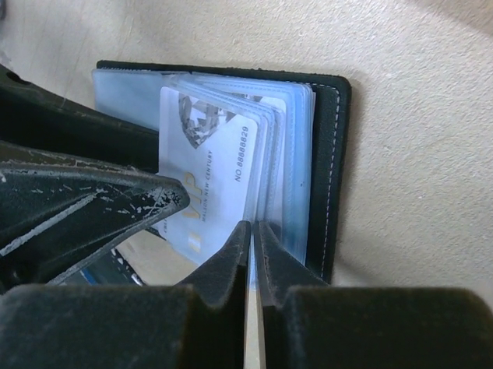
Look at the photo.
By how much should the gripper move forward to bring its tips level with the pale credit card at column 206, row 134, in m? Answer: 0.029
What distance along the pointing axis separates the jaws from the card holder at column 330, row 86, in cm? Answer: 2.1
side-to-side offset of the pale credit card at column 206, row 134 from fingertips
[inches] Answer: left 0.8
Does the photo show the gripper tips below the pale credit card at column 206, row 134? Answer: yes
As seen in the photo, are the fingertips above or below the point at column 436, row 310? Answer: above
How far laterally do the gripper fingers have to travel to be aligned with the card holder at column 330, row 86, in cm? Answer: right 2.8
